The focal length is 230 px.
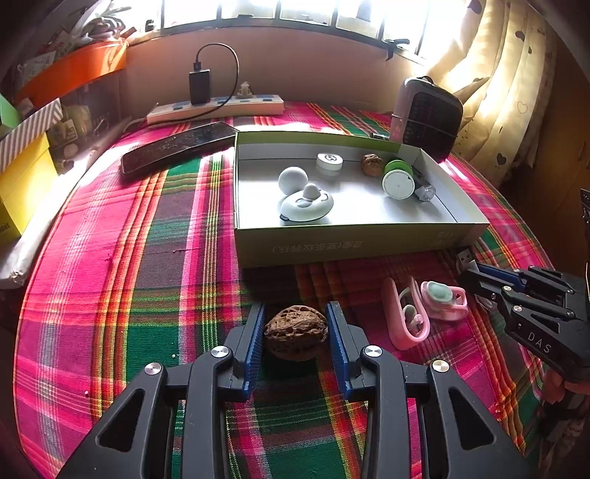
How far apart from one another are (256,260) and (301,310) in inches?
1.88

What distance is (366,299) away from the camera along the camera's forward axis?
0.14 meters

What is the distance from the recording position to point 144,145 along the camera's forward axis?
0.23 meters

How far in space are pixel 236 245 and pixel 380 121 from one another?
1.626 ft

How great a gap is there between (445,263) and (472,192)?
0.751ft

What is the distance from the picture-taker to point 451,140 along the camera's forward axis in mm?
269

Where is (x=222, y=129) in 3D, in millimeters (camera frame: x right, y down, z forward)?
(-99, -167, 270)

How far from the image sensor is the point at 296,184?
0.18 m

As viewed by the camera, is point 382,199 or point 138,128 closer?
point 382,199

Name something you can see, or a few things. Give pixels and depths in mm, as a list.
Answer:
- knob (305, 206): 159 mm
- white ball (292, 179): 184 mm
- white screw-top jar (329, 161): 213 mm
- dark phone (177, 146): 232 mm
- wrinkled brown walnut (295, 332): 97 mm

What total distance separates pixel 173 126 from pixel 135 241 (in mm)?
273

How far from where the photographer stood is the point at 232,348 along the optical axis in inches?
3.19

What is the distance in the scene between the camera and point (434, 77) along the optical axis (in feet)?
1.29

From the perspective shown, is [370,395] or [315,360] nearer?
[370,395]

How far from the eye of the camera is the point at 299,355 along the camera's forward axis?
10.0cm

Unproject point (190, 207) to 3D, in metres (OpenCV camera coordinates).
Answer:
(-0.091, -0.037, 0.180)

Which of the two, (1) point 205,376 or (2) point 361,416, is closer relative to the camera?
(1) point 205,376

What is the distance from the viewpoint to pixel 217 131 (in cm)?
26.5
